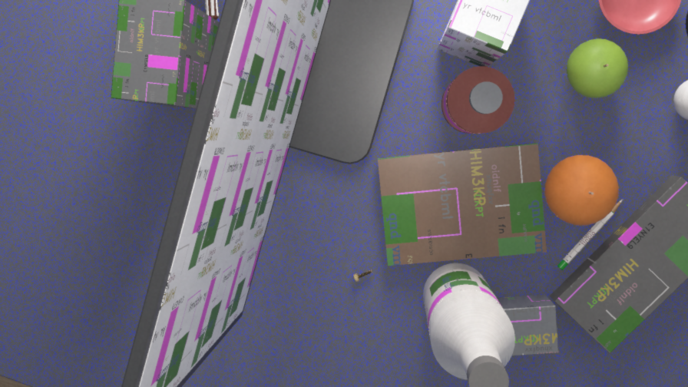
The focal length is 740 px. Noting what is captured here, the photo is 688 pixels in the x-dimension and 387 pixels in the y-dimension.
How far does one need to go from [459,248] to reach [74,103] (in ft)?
1.574

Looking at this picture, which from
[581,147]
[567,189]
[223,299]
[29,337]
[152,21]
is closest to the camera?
[223,299]

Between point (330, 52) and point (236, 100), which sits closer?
point (236, 100)

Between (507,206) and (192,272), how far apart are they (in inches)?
17.45

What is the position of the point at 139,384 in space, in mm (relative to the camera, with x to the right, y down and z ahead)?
(-121, 113, 436)

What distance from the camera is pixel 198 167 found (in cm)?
42.4

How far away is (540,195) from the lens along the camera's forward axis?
82.2 centimetres

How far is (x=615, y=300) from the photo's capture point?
2.667 ft

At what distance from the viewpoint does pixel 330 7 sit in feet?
2.718

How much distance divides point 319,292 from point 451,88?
0.290 metres

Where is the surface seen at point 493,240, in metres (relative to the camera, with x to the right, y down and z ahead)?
(0.168, 0.053, 0.830)

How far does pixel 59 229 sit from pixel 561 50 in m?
0.621

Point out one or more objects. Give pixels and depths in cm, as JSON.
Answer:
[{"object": "book", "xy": [462, 204], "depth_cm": 82.9}, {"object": "box", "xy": [631, 269], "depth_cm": 80.9}, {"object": "pencil", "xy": [587, 239], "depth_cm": 83.1}]

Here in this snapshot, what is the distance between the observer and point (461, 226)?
0.831m

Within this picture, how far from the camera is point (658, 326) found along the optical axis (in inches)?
33.11

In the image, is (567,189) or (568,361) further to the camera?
(568,361)

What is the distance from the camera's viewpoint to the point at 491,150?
822 millimetres

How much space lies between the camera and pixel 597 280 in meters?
0.812
